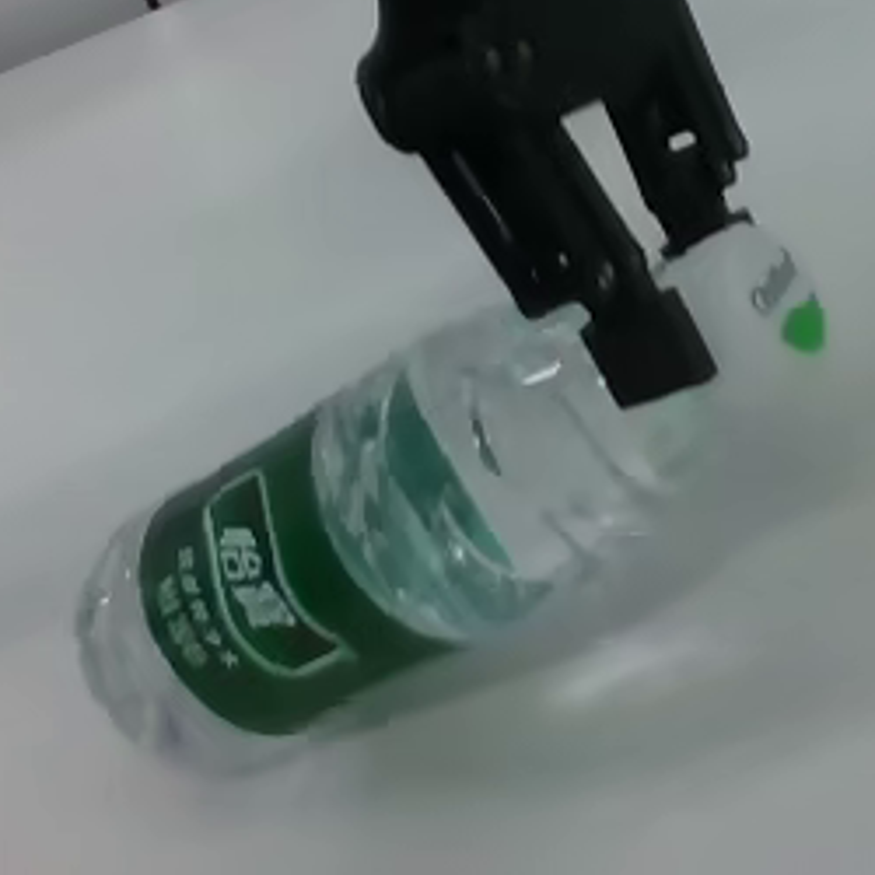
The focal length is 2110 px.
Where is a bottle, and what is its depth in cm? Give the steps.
Location: (467, 484)
Edge pixels: (376, 368), (532, 617)
Span in pixels = √((532 - 376)² + (617 - 368)²) = 294 px
Actual span ≈ 5.6 cm
Depth = focal length · actual span / span in pixels = 2110 · 5.6 / 294 = 40.2 cm
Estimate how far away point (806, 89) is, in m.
0.653
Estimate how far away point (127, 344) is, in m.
0.633
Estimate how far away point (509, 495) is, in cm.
38.8
